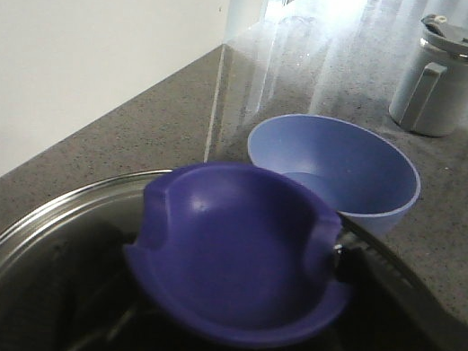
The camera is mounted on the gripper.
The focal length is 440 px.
| TCP to the lighter blue bowl at column 348, row 164 along tool axis | 12.3 inches |
| the lighter blue bowl at column 348, row 164 side-to-side offset | right 5.7 inches |
